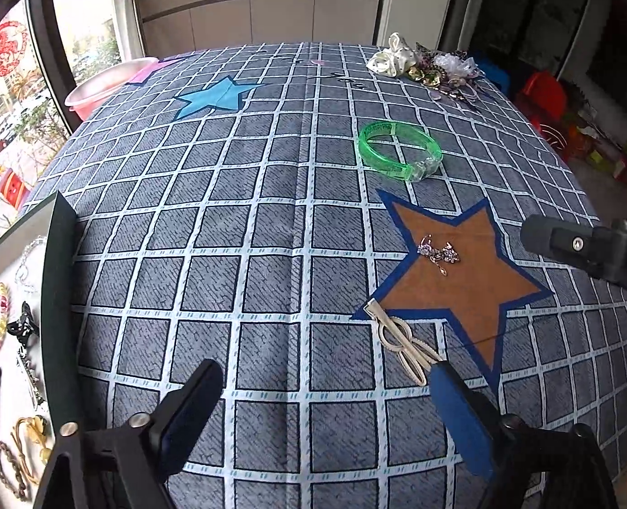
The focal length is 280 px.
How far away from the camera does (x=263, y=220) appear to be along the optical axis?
18.4 centimetres

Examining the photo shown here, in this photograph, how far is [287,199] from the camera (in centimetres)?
19.5

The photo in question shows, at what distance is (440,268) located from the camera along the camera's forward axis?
0.556ft

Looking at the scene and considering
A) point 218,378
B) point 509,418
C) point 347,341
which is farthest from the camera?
point 347,341

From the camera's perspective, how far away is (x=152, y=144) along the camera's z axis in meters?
0.245

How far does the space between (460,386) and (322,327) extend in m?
0.083

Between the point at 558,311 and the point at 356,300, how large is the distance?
0.549ft

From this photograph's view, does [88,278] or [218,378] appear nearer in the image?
[218,378]

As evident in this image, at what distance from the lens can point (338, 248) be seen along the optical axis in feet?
0.577

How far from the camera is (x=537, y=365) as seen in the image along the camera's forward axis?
0.132 metres

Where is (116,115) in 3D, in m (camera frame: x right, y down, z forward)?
(-0.288, -0.214, 0.300)

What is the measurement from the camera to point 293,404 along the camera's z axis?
12.4 centimetres

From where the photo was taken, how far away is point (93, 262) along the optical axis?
0.167m

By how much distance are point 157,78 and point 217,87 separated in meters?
0.181

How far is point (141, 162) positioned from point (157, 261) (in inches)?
5.14

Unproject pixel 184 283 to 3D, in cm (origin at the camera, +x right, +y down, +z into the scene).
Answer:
(-7.9, 1.6, 15.9)

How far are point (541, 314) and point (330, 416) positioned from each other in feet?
0.545

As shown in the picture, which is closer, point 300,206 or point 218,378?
point 218,378

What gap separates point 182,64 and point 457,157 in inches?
20.03

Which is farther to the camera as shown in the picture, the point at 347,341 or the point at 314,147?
the point at 314,147

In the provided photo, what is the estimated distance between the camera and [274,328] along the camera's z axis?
146 millimetres

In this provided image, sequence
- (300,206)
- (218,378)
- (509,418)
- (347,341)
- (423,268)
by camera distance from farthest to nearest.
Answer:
1. (300,206)
2. (423,268)
3. (347,341)
4. (218,378)
5. (509,418)

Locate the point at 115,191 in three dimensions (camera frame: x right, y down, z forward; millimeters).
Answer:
(-181, -62, 205)
